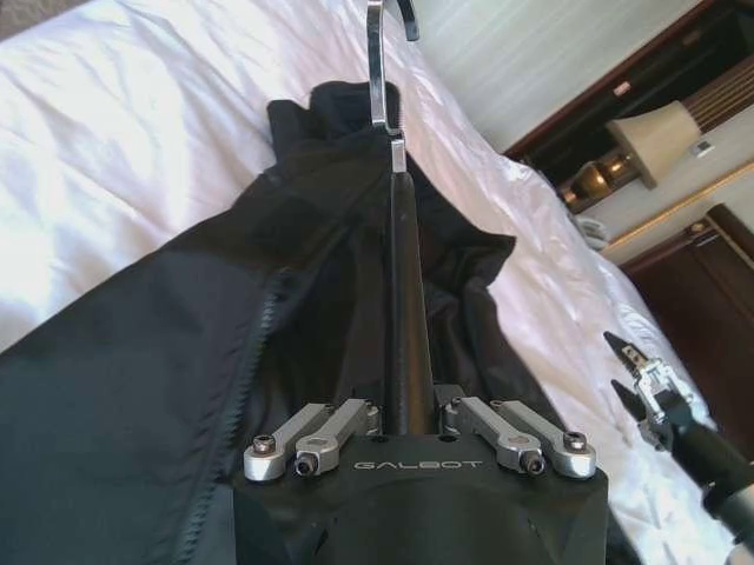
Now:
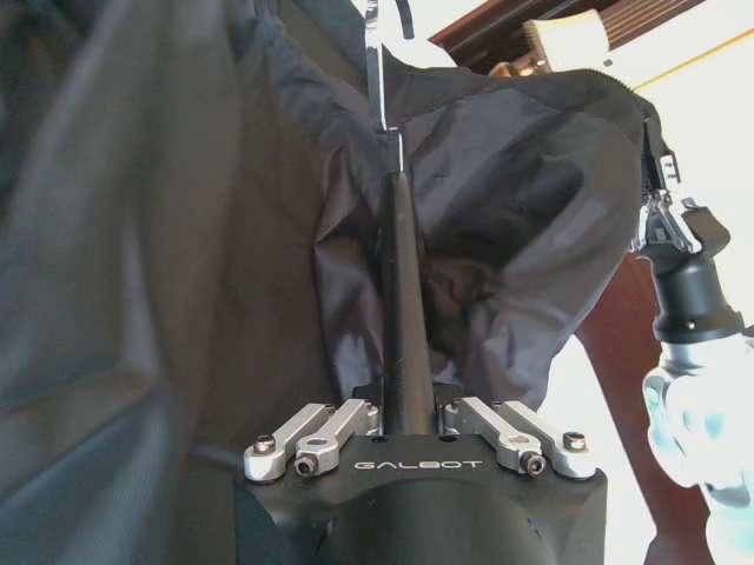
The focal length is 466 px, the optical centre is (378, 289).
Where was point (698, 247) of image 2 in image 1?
out of view
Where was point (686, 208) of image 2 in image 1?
out of view
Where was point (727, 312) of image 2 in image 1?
out of view
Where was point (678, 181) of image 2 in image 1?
out of view
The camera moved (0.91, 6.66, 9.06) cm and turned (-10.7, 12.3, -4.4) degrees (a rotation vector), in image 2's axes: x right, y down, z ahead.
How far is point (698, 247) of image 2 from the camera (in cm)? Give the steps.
In image 1: out of view, so can't triangulate
Depth by eye ≈ 36.4 cm
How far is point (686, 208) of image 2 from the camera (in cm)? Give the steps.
In image 1: out of view, so can't triangulate
Depth by eye ≈ 37.2 cm
